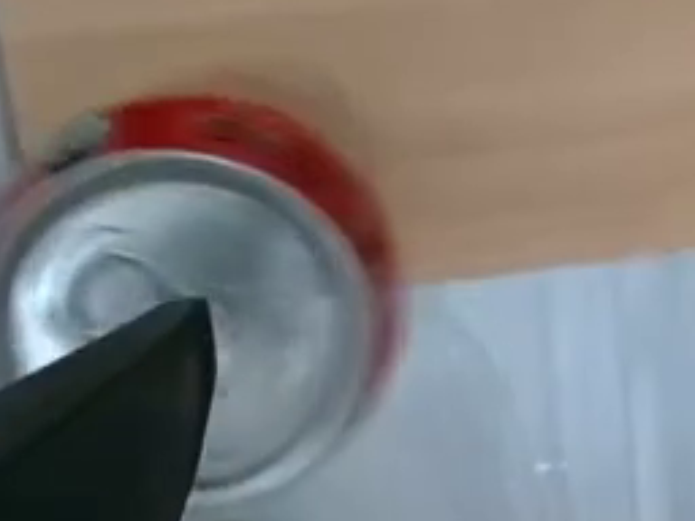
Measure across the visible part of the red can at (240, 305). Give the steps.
Physical size ≈ 5.9 cm
Edge pixels: (24, 180), (379, 386)
Size in the image = sqrt((379 - 24)^2 + (386 - 180)^2) = 410 px
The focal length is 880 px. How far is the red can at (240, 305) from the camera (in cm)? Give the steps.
Distance from the camera = focal length * physical size / size in the image = 880 * 5.9 / 410 = 12.7 cm
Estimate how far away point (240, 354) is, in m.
0.127
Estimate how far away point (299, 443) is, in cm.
13.1
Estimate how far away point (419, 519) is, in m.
0.316
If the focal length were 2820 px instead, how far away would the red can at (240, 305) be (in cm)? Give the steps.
Distance from the camera = focal length * physical size / size in the image = 2820 * 5.9 / 410 = 40.6 cm
